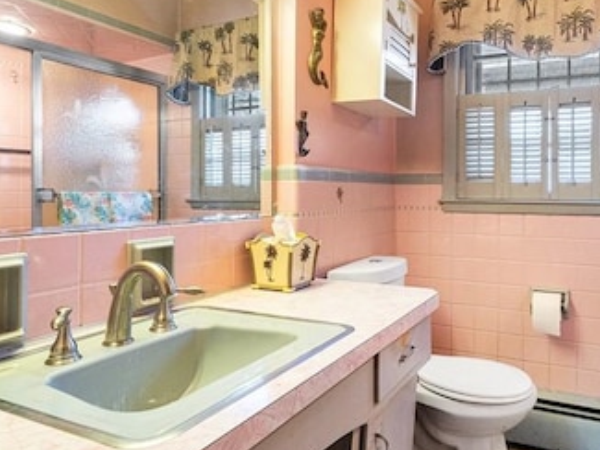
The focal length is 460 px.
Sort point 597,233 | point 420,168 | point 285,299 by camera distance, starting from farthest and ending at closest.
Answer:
1. point 420,168
2. point 597,233
3. point 285,299

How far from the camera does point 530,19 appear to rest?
178 centimetres

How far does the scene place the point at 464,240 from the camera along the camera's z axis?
213cm

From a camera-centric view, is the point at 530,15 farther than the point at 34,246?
Yes

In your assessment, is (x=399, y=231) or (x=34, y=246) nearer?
(x=34, y=246)

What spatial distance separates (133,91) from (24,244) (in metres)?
0.48

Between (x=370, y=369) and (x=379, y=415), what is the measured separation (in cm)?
16

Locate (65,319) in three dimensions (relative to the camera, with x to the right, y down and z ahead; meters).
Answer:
(-0.39, 0.16, 0.93)

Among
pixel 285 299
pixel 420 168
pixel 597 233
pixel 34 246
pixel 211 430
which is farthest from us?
pixel 420 168

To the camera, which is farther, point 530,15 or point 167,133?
point 530,15

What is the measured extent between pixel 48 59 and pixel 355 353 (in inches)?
36.1

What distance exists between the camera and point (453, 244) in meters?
2.16

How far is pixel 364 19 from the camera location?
1.70m

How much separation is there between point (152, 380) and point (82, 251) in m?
0.31

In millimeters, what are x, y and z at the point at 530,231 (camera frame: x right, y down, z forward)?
(1073, 32, 1938)

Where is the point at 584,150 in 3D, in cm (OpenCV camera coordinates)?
(126, -33, 178)

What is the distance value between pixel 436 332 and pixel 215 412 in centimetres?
177

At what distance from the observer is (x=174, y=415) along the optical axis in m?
0.68

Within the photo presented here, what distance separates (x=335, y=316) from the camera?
114 centimetres

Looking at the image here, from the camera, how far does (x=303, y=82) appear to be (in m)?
1.64

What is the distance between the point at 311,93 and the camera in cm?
168

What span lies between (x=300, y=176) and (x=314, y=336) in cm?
75

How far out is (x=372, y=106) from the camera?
1.83m
